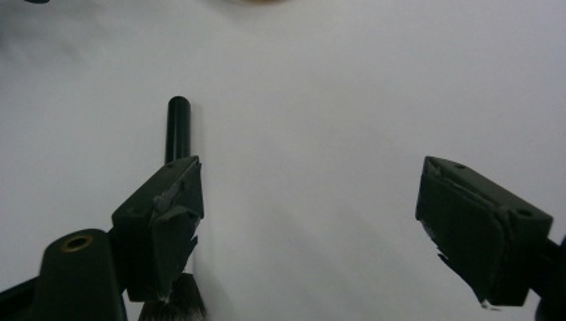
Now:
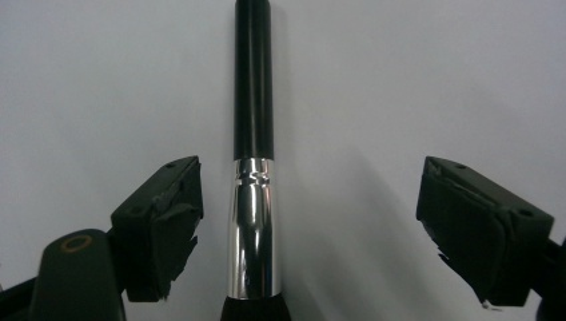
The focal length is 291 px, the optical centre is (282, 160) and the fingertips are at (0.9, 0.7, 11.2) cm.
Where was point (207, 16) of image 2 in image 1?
[152, 115]
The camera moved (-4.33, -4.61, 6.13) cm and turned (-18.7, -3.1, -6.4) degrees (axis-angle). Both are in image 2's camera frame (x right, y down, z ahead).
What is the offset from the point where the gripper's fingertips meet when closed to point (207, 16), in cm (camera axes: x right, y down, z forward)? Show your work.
Match in image 1: (152, 115)
Lens distortion: small
Corrected for the turn = (152, 115) rotated by (18.7, 3.1, 6.4) degrees = (168, -4)
Parallax in x = 168 − 207 = -39 px
Pixels from centre = 168 − 282 = -114 px
Depth = (focal length × move right − pixels from centre × move ahead) ÷ parallax = (291 × (-4.33) − (-114) × 6.13) ÷ (-39) = (-1260.03 − (-698.82)) ÷ (-39) = -561.21 ÷ (-39) = 14.4 cm
Right of the camera = (x − centre x) × depth ÷ focal length = (207 − 282) × 14.4 ÷ 291 = -3.7 cm
Down from the camera = (y − centre y) × depth ÷ focal length = (16 − 160) × 14.4 ÷ 291 = -7.1 cm
From the fingertips = (right, down, depth) − fingertips = (-3.7, -7.1, 14.4) − (0.9, 0.7, 11.2) = (-4.6, -7.8, 3.2) cm
Would closing now pinch that exact spot? no
